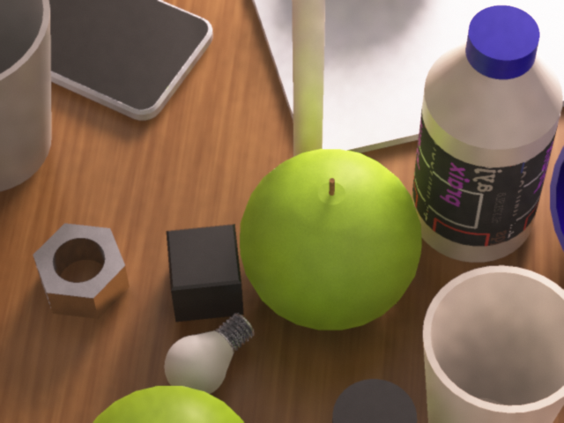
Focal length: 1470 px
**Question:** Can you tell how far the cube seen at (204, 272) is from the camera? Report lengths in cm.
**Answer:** about 67.2 centimeters

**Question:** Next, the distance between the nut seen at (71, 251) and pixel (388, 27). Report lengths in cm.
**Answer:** about 21.2 centimeters

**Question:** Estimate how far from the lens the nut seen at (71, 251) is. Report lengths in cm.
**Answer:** about 70.5 centimeters

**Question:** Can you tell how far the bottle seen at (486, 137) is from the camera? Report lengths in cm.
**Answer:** about 62.9 centimeters

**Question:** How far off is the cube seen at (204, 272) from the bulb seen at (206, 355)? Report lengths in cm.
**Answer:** about 4.0 centimeters

